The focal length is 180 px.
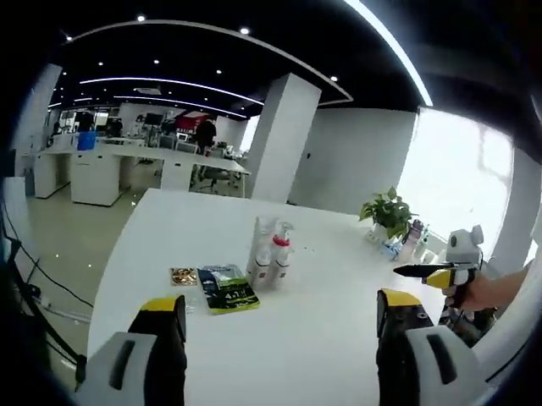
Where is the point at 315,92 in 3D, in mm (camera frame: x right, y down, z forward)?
(618, -2086, 2499)

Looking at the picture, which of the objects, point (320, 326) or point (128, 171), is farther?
point (128, 171)

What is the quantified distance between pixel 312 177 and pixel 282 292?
331.1cm

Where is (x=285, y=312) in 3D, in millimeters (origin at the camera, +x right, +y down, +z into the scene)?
(15, 225, 368)

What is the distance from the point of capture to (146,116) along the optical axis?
11.317ft

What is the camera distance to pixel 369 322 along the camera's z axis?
1.224ft

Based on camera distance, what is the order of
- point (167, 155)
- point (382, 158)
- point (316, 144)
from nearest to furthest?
point (167, 155), point (382, 158), point (316, 144)

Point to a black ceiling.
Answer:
[254, 51]

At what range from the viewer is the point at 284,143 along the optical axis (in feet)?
8.854

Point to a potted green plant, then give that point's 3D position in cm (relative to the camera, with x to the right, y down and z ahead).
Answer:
(388, 211), at (65.8, -1.6, 93.9)

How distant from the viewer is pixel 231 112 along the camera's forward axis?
505.5 cm

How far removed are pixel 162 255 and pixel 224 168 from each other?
203.9 cm

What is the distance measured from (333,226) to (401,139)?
2.112 metres

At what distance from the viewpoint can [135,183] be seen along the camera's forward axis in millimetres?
2603

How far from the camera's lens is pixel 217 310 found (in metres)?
0.314

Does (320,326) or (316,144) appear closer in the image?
(320,326)

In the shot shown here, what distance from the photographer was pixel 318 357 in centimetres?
26.0

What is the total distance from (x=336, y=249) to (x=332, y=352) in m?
0.543

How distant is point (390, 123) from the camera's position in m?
2.171
